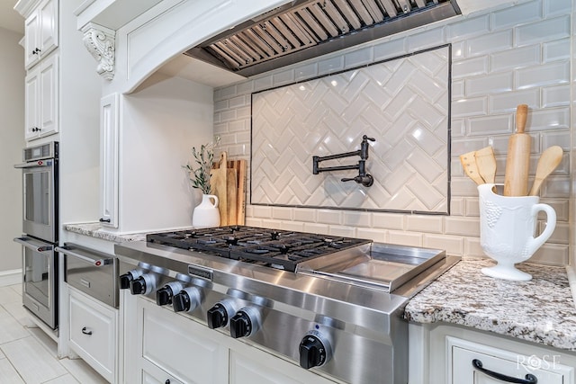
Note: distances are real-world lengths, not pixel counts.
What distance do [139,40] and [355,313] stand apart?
5.77 ft

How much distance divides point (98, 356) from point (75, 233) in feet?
2.60

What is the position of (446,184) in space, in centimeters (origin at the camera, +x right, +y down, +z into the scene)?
(65, -3, 132)

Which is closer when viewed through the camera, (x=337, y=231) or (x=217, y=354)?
(x=217, y=354)

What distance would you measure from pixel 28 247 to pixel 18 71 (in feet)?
8.65

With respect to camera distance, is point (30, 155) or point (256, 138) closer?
point (256, 138)

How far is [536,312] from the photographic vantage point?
0.70 meters

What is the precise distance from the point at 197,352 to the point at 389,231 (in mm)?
943

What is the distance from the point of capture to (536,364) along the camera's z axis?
65 cm

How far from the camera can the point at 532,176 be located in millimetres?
1155

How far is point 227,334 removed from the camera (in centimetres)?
107

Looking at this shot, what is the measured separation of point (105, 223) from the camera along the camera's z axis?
6.19 feet

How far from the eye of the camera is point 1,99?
3770 millimetres

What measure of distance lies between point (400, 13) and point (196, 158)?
4.90ft

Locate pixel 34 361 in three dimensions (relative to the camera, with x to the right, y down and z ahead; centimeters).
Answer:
(-172, 115, 217)

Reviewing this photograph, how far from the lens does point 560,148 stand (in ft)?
3.16

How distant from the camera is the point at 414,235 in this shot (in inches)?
55.0

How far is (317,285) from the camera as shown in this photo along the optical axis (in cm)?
87

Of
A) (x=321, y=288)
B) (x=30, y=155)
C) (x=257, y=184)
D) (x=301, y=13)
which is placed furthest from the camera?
(x=30, y=155)

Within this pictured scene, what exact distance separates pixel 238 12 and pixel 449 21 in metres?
0.86

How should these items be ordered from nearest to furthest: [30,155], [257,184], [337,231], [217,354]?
[217,354] → [337,231] → [257,184] → [30,155]

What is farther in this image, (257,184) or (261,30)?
(257,184)

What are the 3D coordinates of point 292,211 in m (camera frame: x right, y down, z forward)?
(0.02, 0.11, 1.82)
